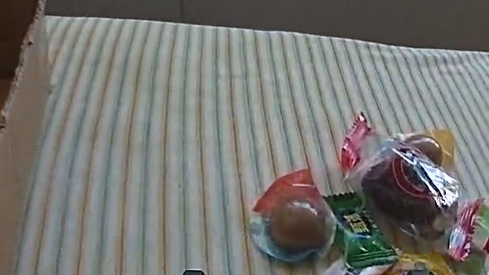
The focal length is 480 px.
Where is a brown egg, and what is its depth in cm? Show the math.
Pixel: (296, 225)
Edge pixels: (268, 224), (328, 224)
Size in pixels = 328 - 268 = 60 px
Actual size ≈ 2.7 cm
Depth = focal length * actual size / size in pixels = 480 * 2.7 / 60 = 21.6 cm
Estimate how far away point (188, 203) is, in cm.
22.1
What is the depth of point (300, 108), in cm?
28.8
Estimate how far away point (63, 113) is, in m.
0.239
